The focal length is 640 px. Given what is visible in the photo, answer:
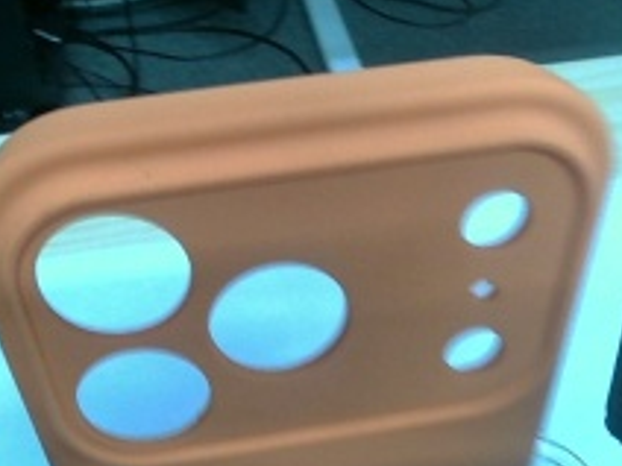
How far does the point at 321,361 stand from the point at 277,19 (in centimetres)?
150.1

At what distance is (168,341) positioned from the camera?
0.242ft

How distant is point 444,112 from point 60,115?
0.130 feet

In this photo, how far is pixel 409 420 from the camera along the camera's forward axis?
89mm

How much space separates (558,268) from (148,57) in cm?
142.5

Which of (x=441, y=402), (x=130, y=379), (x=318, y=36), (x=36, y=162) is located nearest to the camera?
(x=36, y=162)

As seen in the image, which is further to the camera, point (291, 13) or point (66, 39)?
point (291, 13)

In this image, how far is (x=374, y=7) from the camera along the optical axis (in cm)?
153.2

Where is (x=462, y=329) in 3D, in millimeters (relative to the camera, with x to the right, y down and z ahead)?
(19, 12, 82)

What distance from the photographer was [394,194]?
0.07m

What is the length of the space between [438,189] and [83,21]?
155.8cm

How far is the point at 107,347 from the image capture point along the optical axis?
0.07 meters

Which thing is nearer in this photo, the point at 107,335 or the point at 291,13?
the point at 107,335

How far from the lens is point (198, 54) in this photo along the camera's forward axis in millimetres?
1404

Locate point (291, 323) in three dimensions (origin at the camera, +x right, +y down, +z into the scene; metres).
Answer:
(-0.007, 0.032, 0.222)

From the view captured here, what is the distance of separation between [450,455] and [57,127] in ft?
0.23

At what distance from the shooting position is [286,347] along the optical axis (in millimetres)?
216

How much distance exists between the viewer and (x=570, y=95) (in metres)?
0.07

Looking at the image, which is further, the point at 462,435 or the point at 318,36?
the point at 318,36

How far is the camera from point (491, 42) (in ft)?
4.80

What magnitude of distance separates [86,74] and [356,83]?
141.1 centimetres

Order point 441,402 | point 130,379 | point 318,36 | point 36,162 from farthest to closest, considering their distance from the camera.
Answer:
point 318,36 → point 130,379 → point 441,402 → point 36,162

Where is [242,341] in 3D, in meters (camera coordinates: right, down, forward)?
(-0.024, 0.037, 0.217)
